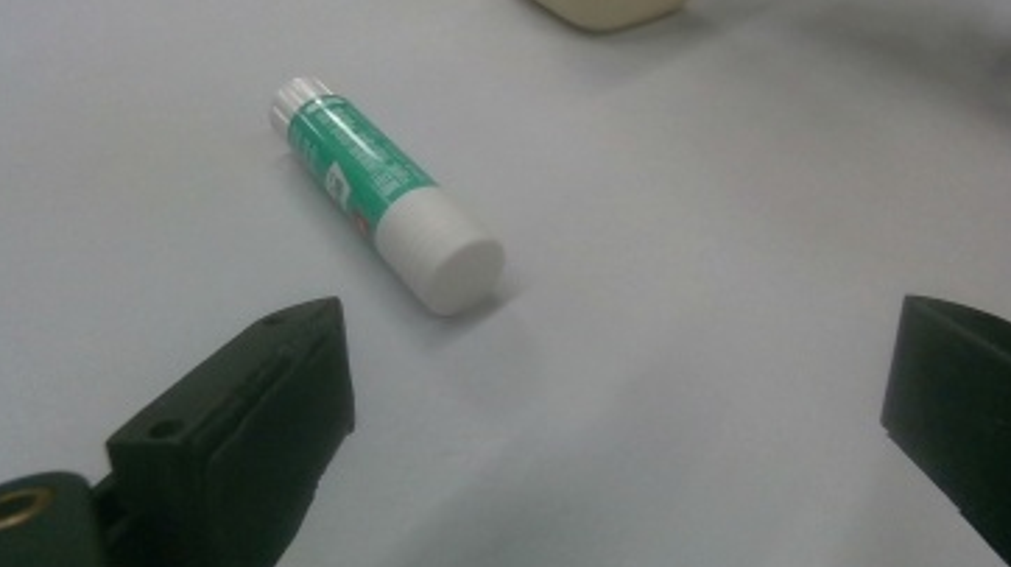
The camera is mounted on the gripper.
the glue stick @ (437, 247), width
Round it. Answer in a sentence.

The glue stick @ (437, 247) measures 2 cm across.

